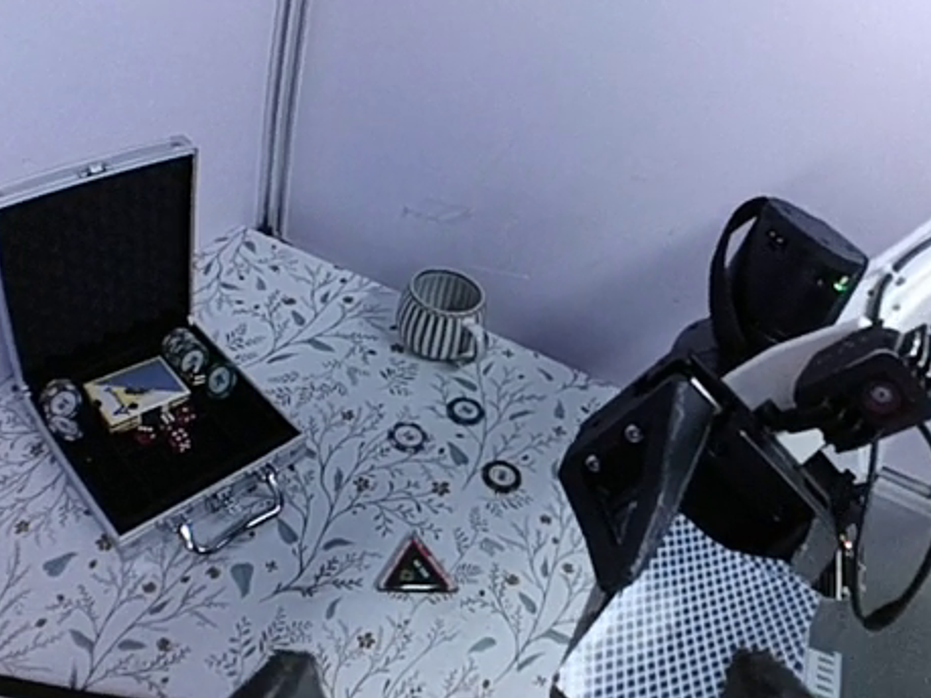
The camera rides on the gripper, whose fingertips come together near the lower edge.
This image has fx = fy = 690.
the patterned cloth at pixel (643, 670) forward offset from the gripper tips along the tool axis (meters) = 0.063
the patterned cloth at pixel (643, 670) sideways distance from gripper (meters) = 0.036 to the right
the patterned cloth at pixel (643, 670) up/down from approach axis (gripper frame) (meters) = 0.081 down
